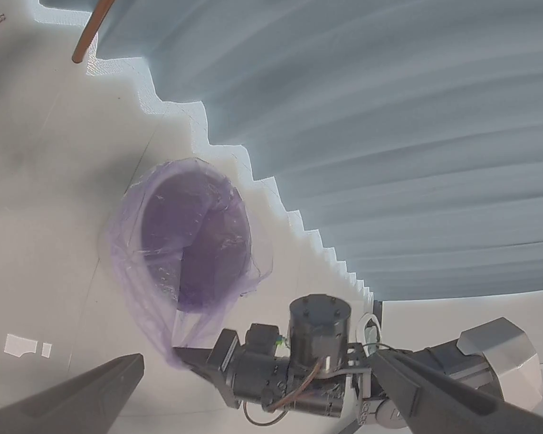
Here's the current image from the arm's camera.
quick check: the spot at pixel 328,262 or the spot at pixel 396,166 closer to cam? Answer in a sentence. Of the two, the spot at pixel 328,262 and the spot at pixel 396,166, the one nearest the camera is the spot at pixel 396,166.
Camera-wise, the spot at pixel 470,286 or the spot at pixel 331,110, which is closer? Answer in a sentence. When the spot at pixel 470,286 and the spot at pixel 331,110 are compared by distance to the camera, the closer is the spot at pixel 331,110.
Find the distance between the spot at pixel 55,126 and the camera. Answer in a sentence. The distance from the camera to the spot at pixel 55,126 comes out to 37.8 centimeters.
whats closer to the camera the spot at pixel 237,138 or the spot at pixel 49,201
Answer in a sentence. Looking at the spot at pixel 237,138 and the spot at pixel 49,201, the camera sits closer to the spot at pixel 49,201.
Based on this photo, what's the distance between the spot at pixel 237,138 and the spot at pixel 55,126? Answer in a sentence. The spot at pixel 237,138 and the spot at pixel 55,126 sit about 46.9 centimeters from each other.
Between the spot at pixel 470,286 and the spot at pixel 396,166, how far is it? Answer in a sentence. The spot at pixel 396,166 and the spot at pixel 470,286 sit about 139.2 centimeters from each other.
